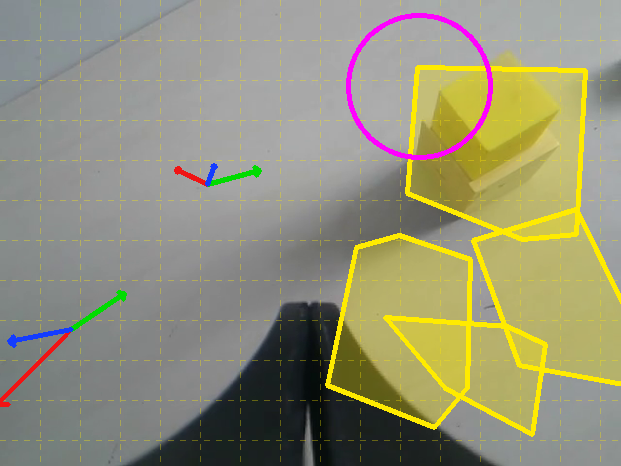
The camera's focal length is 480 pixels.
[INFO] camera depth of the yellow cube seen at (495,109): 34.3 cm.
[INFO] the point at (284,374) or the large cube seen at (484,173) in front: The point at (284,374).
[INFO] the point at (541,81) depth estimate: 49.1 cm.
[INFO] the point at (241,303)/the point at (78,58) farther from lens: The point at (78,58).
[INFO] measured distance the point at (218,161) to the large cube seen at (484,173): 27.8 cm.
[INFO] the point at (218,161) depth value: 52.5 cm.
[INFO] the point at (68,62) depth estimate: 58.4 cm.
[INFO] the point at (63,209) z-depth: 53.8 cm.
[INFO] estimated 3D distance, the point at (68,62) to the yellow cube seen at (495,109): 49.9 cm.
